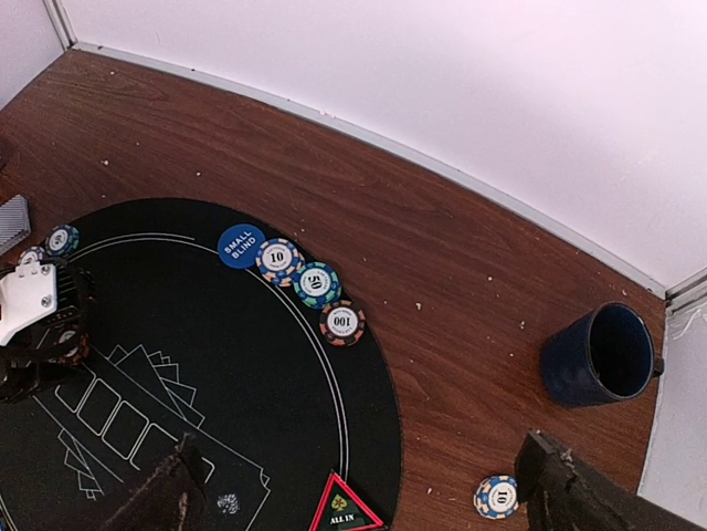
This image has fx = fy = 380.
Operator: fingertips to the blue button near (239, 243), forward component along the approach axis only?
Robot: 26.9 cm
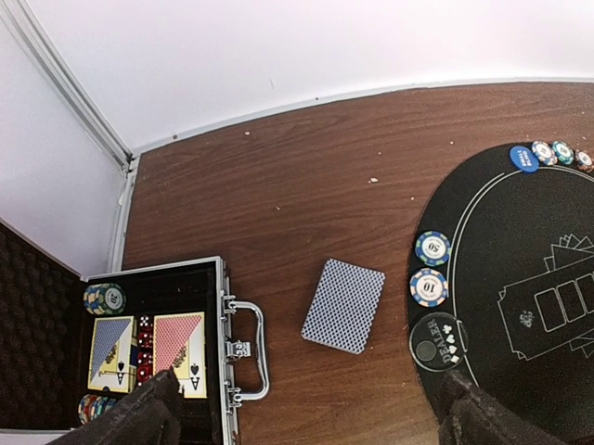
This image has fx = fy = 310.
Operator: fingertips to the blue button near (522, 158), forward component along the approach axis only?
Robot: 31.9 cm
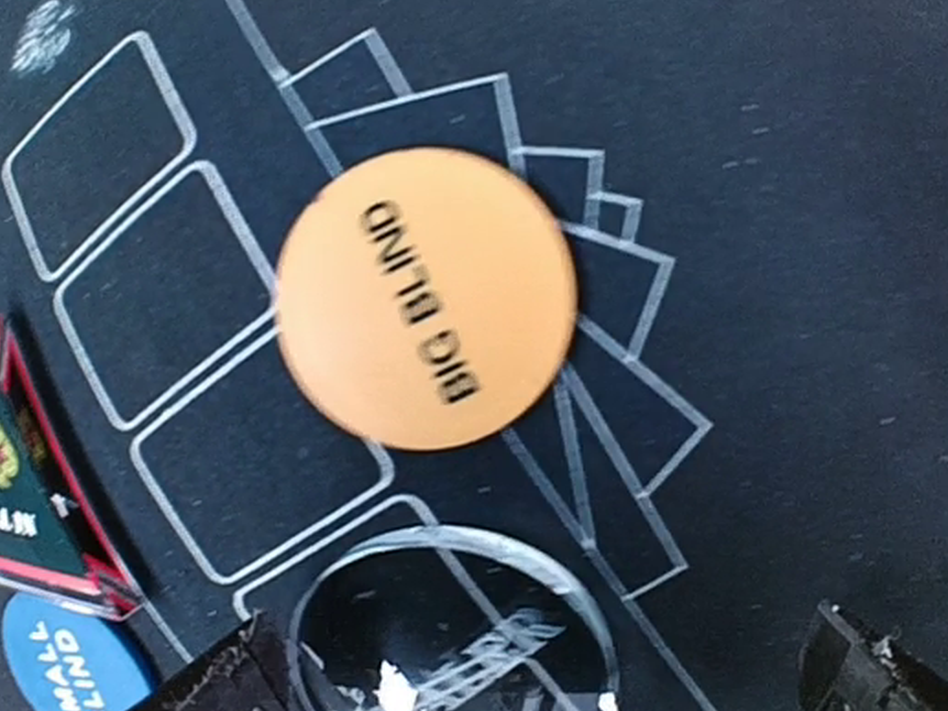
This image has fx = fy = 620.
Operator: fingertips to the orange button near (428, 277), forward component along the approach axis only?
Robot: 3.1 cm
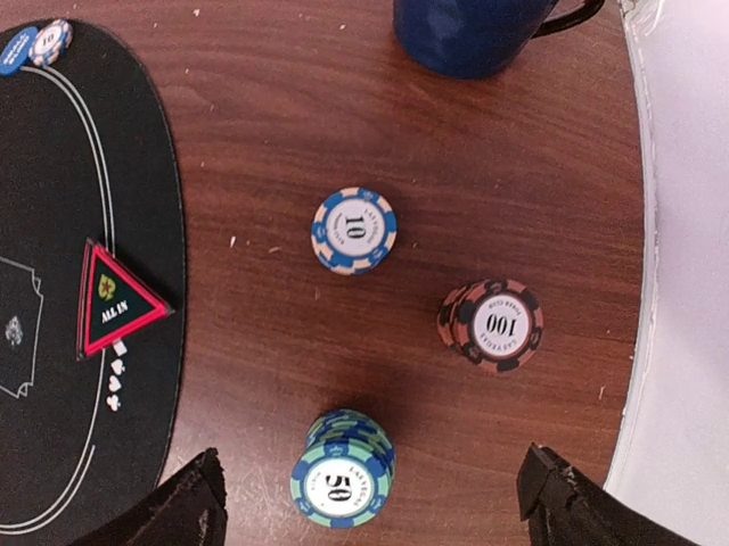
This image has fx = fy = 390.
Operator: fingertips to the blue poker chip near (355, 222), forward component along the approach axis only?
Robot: 11.7 cm
